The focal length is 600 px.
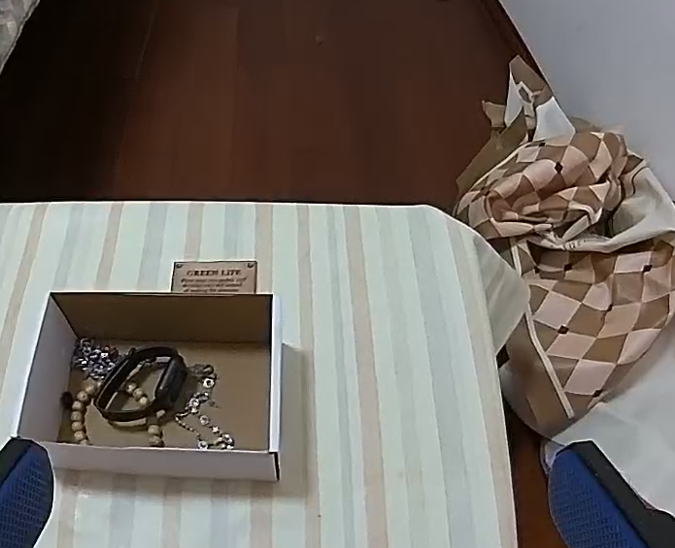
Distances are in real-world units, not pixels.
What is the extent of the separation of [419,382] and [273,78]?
1112 mm

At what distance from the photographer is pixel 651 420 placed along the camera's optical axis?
73.5 cm

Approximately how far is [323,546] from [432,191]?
36.46 inches

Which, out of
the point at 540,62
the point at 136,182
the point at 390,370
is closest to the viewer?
the point at 390,370

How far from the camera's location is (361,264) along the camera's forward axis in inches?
20.98

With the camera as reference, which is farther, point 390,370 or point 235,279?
point 235,279

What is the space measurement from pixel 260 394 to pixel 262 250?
140 mm

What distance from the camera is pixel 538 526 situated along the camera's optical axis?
82.6cm

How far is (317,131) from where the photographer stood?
1302 mm

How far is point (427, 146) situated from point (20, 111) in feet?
3.272

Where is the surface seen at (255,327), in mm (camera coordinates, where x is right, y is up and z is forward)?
(-63, -41, 460)

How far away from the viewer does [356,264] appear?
1.747 ft

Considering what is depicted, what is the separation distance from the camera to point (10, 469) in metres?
0.090

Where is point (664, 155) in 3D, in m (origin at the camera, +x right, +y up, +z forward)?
(0.556, 0.198, 0.893)

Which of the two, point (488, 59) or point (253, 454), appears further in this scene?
point (488, 59)

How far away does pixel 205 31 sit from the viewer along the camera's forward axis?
59.74 inches

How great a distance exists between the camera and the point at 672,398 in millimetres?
758

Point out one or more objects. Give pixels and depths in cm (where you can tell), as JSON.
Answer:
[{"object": "wooden bead bracelet", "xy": [79, 416]}, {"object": "striped cloth", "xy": [392, 353], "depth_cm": 48.4}, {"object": "open cardboard box", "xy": [266, 372]}, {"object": "black band", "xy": [140, 382]}, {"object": "small label card", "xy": [215, 277]}]
